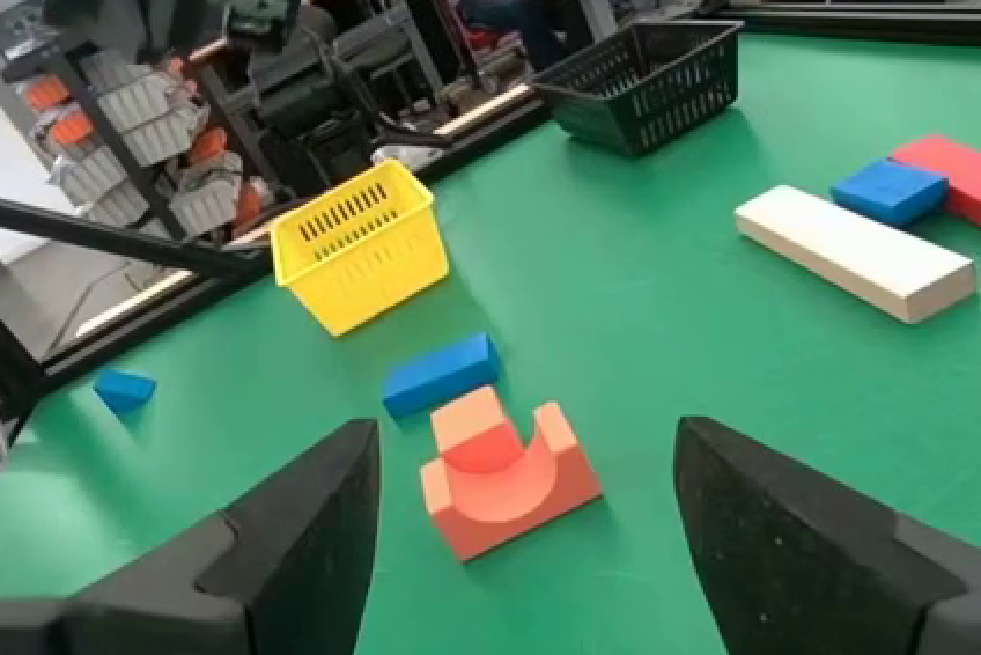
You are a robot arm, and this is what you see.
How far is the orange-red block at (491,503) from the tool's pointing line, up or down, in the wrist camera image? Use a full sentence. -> The TCP, moving up or down in the tool frame to center on the orange-red block at (491,503), needs to go 11.2 centimetres down.
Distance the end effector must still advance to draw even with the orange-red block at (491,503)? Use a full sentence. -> Along the tool axis, the orange-red block at (491,503) sits beyond the tool tip by 14.8 centimetres.
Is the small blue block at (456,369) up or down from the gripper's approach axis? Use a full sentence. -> In gripper coordinates, the vertical direction toward the small blue block at (456,369) is down.
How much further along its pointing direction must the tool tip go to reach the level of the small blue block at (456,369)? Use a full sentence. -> To be level with the small blue block at (456,369), the gripper must still advance 25.2 centimetres.
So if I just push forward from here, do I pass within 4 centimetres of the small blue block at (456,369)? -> No
